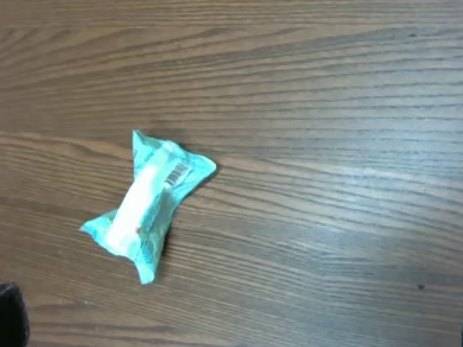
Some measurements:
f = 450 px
Q: Judging by the camera image, is 'the gripper is not to the left of the green packet located at (127, 230)' false or true?
A: true
Q: If the photo were rotated 180 degrees, which side would the green packet located at (127, 230) end up on, left or right?
A: right
Q: Is the gripper's horizontal pixel coordinate larger or smaller than the barcode located at (180, 170)'s, when x is measured from the right edge of the camera image?
A: smaller
